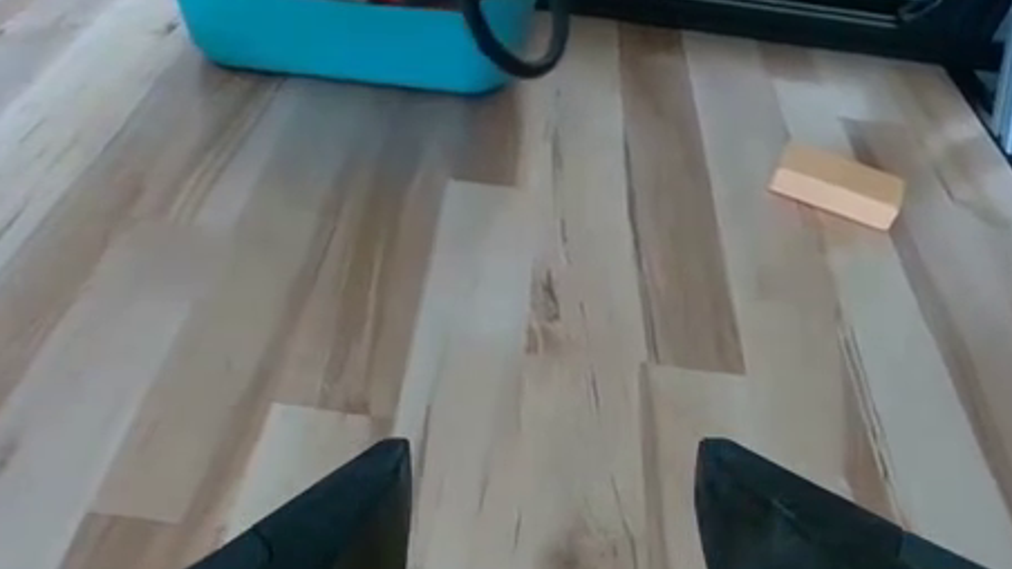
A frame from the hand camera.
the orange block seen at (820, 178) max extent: 6.0 centimeters.
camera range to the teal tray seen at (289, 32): 36.8 centimeters.
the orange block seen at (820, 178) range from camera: 36.0 centimeters.
